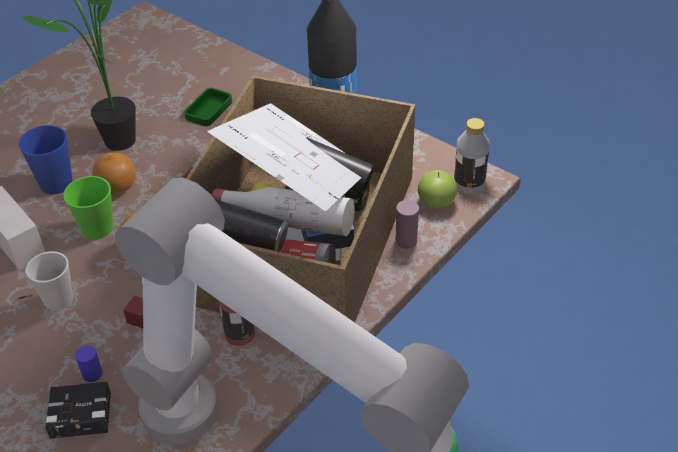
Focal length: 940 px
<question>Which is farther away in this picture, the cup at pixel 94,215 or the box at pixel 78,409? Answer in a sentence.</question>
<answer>The farther one is the cup.</answer>
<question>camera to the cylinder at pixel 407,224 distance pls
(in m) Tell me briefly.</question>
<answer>Depth: 1.57 metres.</answer>
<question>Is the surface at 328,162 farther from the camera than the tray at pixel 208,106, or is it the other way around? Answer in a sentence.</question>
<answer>The tray at pixel 208,106 is deeper.</answer>
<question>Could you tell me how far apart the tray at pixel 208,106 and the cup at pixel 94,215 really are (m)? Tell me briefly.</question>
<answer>0.40 metres or so.</answer>
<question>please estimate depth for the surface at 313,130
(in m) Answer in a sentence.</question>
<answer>I'd say 1.72 metres.</answer>
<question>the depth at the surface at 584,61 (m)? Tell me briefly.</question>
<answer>Looks like 3.51 metres.</answer>
